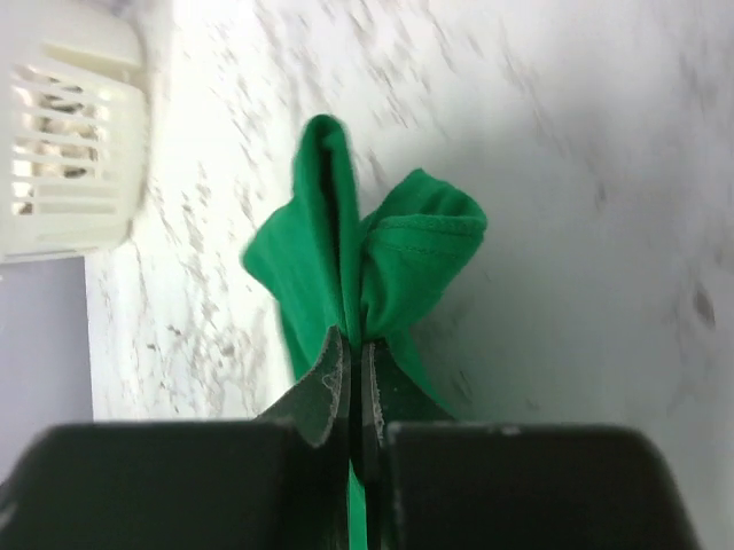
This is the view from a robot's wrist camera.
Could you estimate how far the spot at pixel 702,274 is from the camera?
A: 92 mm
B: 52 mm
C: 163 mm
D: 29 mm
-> C
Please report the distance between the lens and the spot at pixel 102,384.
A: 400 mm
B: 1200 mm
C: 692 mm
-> C
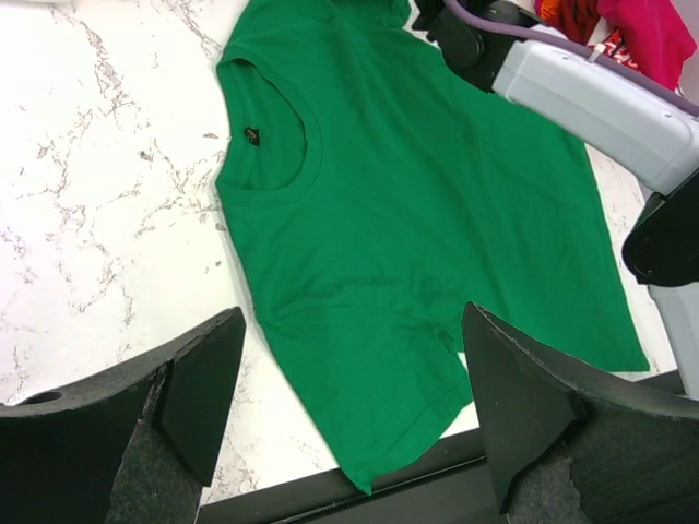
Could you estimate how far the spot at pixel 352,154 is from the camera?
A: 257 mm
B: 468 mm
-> B
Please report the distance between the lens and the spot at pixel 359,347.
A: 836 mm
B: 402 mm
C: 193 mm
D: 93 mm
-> B
